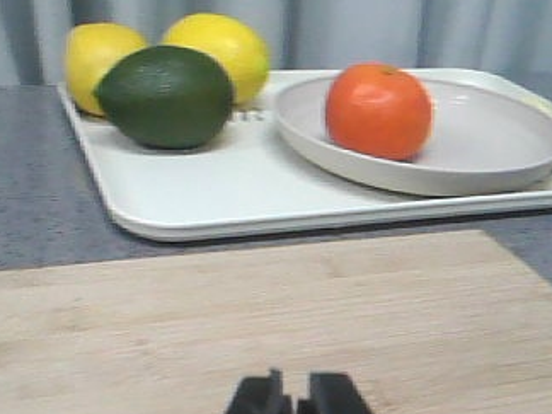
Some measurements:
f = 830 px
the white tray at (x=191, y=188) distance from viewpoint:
49.8 centimeters
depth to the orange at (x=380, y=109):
51.7 centimeters
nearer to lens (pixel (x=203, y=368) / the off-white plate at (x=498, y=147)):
Pixel (x=203, y=368)
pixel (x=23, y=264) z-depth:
40.4 centimeters
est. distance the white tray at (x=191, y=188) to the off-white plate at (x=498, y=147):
23.9 centimeters
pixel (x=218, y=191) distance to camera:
49.6 centimeters
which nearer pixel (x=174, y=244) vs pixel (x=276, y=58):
Pixel (x=174, y=244)
